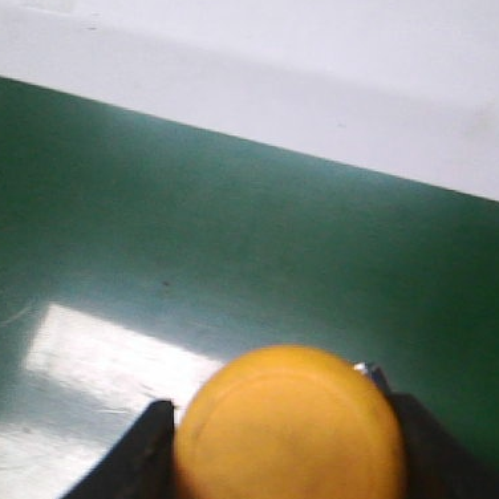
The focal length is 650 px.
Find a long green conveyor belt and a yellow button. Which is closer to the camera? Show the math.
Long green conveyor belt: pixel (15, 202), depth ≈ 24.4 cm
Yellow button: pixel (289, 474), depth ≈ 9.7 cm
Compare the depths: 9.7 < 24.4
Closer: yellow button
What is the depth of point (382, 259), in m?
0.22
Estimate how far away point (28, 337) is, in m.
0.23
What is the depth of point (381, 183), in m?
0.23
